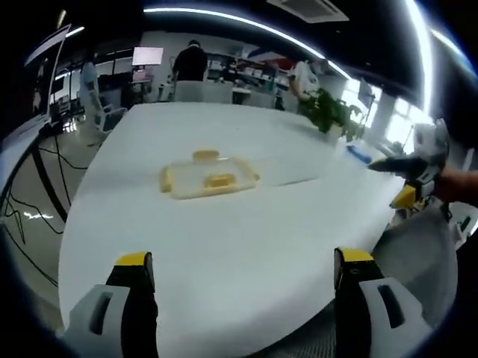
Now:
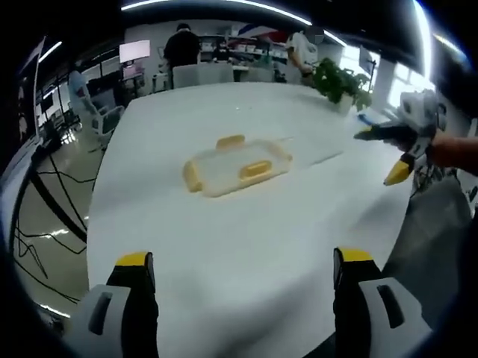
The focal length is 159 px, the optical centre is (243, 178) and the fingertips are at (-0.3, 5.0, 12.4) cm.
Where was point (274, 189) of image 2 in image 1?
[238, 202]
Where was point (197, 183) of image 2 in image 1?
[167, 185]
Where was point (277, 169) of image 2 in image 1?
[242, 184]
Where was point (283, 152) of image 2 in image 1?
[251, 170]
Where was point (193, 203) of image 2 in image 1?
[160, 202]
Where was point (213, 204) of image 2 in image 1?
[178, 206]
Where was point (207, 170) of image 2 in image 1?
[179, 175]
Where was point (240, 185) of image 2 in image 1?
[204, 193]
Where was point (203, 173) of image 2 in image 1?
[175, 178]
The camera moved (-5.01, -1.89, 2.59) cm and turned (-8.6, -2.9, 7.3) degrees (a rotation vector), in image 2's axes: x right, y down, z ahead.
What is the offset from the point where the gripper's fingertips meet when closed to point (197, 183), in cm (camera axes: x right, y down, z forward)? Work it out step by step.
Same point in image 1: (167, 185)
Lens distortion: too large to triangulate
Estimated depth ≈ 24.1 cm
Right of the camera ≈ -7.2 cm
Down from the camera ≈ 0.8 cm
Offset = (right, down, depth) − fingertips = (-7.2, 0.8, 24.1) − (-0.3, 5.0, 12.4) = (-6.9, -4.2, 11.7) cm
Between the fingers? no
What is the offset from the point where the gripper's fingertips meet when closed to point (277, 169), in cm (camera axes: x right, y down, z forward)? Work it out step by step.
Same point in image 1: (242, 184)
Lens distortion: small
Without the rotation = (242, 184) rotated by (8.6, 2.9, -7.3) degrees = (249, 160)
Disparity in x = 249 − 277 = -28 px
Pixels from centre = 249 − 243 = 6 px
Depth = (focal length × move right − pixels from centre × move ahead) ÷ disparity = (159 × (-5.01) − 6 × 2.59) ÷ (-28) = (-796.59 − 15.54) ÷ (-28) = -812.13 ÷ (-28) = 29.0 cm
Right of the camera = (x − centre x) × depth ÷ focal length = (277 − 243) × 29.0 ÷ 159 = 6.2 cm
Down from the camera = (y − centre y) × depth ÷ focal length = (169 − 178) × 29.0 ÷ 159 = -1.6 cm
Offset = (right, down, depth) − fingertips = (6.2, -1.6, 29.0) − (-0.3, 5.0, 12.4) = (6.5, -6.6, 16.6) cm
Between the fingers? no
